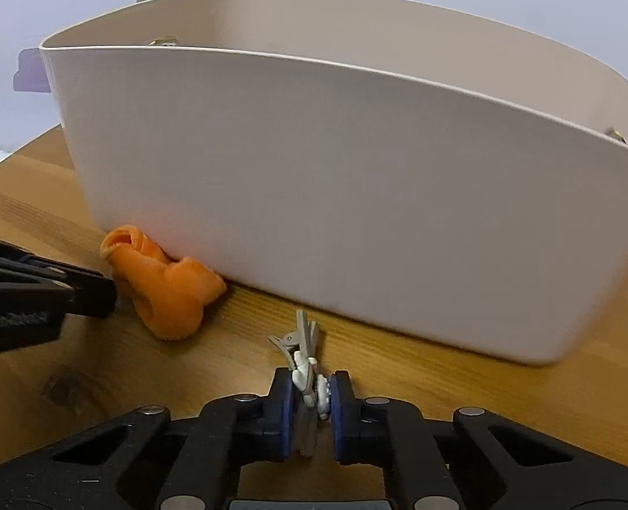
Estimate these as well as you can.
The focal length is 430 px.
What is the depth value of the spot at (250, 317), in m? No need to be exact. 0.20
What is the depth value of the spot at (510, 164), in m? No need to be exact. 0.11
What's the distance to the spot at (509, 388) from the camera position, in m? No need to be exact. 0.18
What is the distance between the camera and the spot at (595, 417), in m? No need to be exact. 0.16
